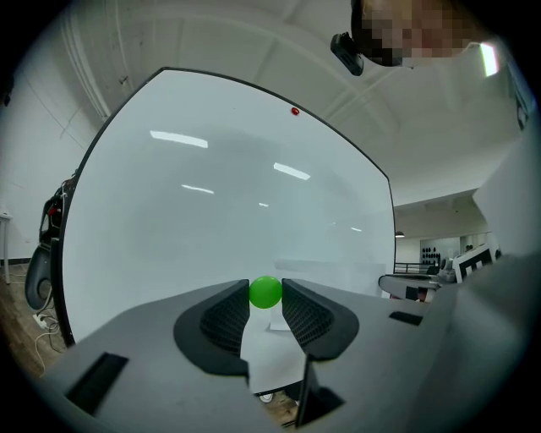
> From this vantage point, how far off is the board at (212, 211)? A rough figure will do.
~0.21 m
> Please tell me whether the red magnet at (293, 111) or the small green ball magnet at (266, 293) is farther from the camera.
the red magnet
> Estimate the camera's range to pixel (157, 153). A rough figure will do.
~0.18 m
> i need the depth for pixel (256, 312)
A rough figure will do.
~0.21 m
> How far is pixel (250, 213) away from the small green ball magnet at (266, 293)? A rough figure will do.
~0.15 m
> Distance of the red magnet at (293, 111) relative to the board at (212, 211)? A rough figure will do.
~0.39 m
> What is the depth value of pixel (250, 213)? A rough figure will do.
~0.23 m
